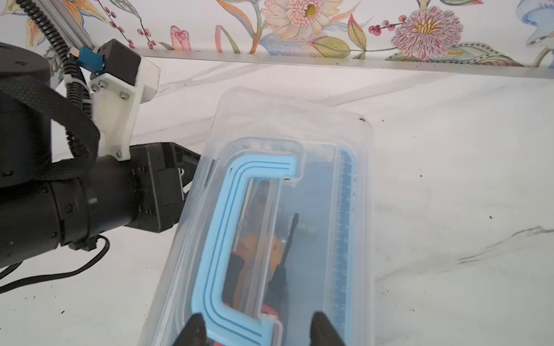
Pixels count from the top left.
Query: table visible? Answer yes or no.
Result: yes
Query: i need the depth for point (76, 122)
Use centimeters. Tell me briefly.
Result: The distance between the lens and point (76, 122) is 14.2 cm.
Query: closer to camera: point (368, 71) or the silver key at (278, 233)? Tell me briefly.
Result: I can't find the silver key in this picture.
